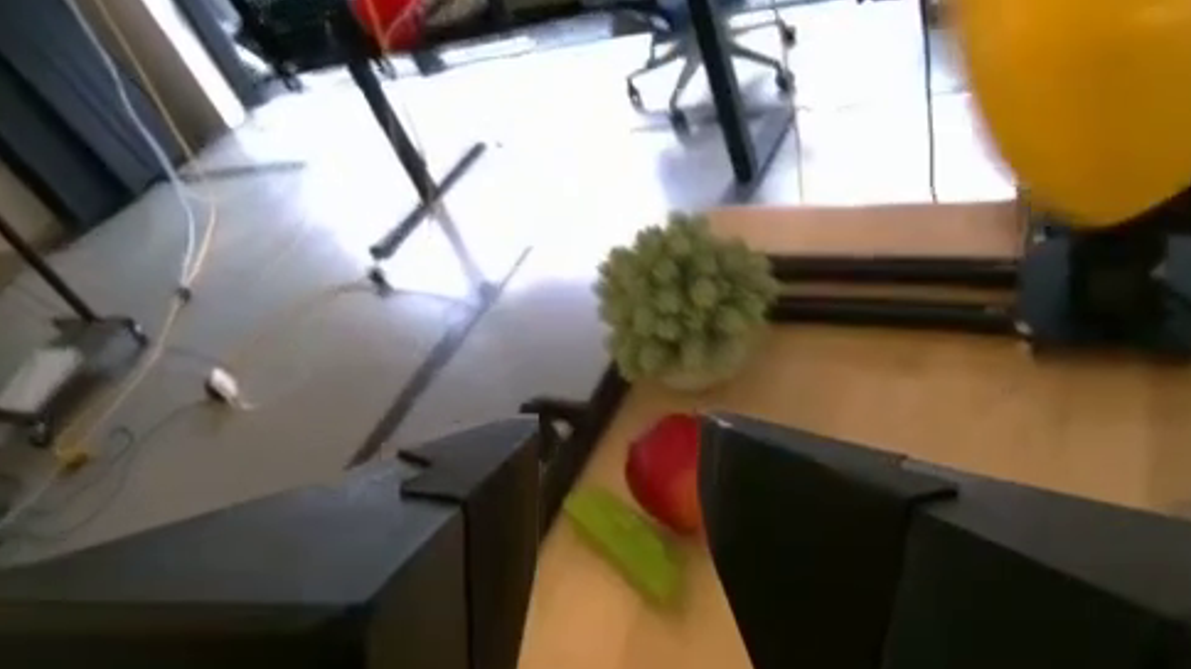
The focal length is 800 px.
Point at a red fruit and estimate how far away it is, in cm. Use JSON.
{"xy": [663, 453], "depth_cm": 58.4}
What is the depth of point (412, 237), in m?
3.131
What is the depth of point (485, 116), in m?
3.783
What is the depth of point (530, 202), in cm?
298.6
